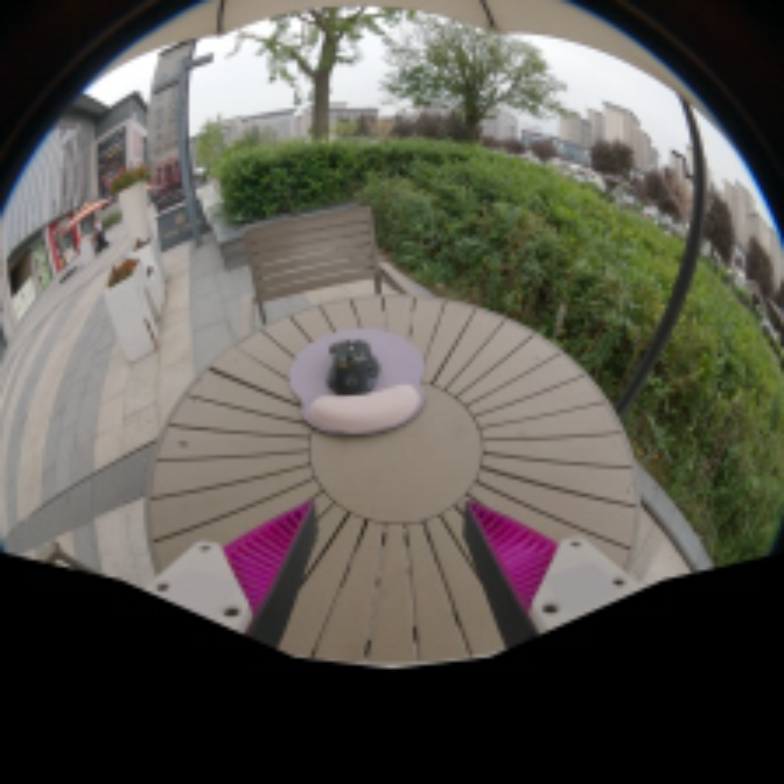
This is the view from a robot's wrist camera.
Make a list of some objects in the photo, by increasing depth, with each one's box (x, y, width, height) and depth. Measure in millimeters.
- black figurine: [326, 340, 56, 56], 478 mm
- purple cushioned mouse pad: [290, 329, 134, 101], 542 mm
- wooden slatted chair: [245, 203, 157, 119], 1021 mm
- white planter: [130, 242, 34, 76], 2025 mm

